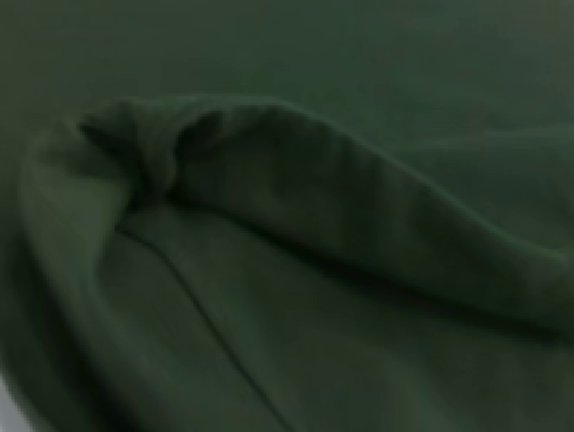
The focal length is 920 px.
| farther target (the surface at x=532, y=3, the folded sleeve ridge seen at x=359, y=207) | The surface at x=532, y=3 |
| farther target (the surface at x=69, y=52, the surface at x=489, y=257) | The surface at x=69, y=52 |
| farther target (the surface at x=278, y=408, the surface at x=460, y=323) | The surface at x=460, y=323 |
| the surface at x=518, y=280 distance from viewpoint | 303 millimeters |
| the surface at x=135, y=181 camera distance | 286 millimeters |
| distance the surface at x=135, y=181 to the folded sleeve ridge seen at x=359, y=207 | 70 millimeters |
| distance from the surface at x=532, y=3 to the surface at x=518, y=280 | 225 millimeters |
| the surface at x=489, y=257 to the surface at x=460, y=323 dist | 23 millimeters |
